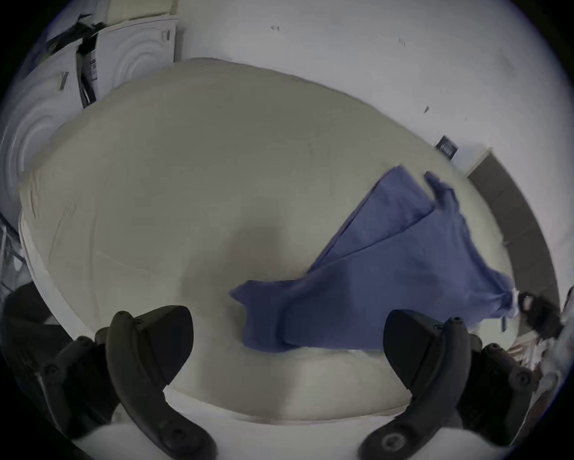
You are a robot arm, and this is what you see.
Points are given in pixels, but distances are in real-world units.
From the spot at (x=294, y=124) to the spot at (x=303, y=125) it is 2.3 cm.
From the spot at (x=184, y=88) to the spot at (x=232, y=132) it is 31.9 cm.
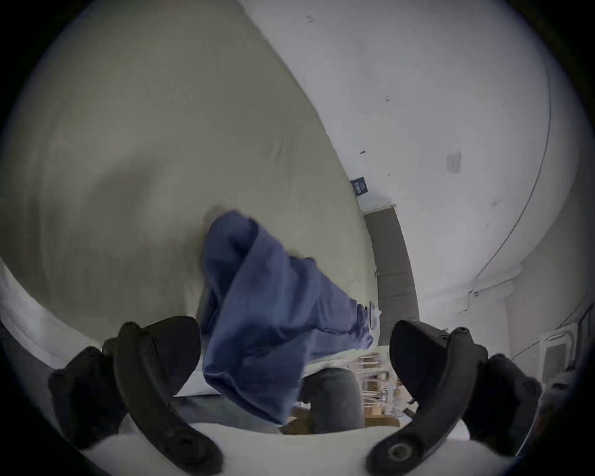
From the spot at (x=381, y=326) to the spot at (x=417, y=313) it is 25.8 cm.
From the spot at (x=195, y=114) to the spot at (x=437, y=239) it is 251.2 cm.
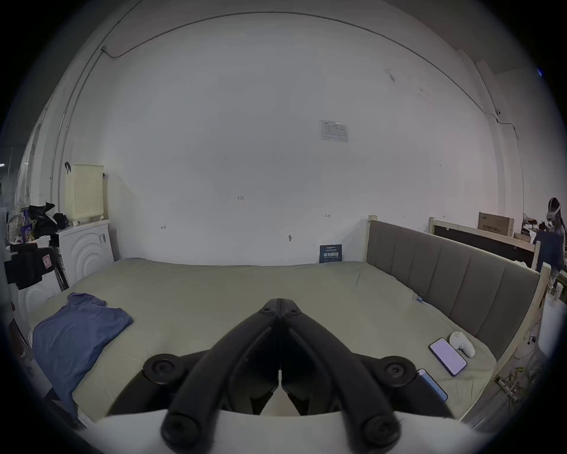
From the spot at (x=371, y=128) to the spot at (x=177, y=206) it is 162.1 cm.
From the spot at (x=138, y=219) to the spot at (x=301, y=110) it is 155.2 cm.
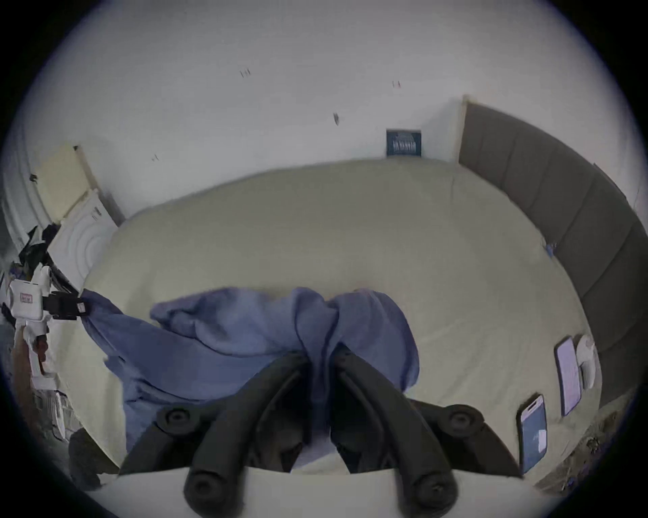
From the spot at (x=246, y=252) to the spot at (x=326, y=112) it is 66.3 cm.
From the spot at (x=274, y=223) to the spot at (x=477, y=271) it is 49.6 cm.
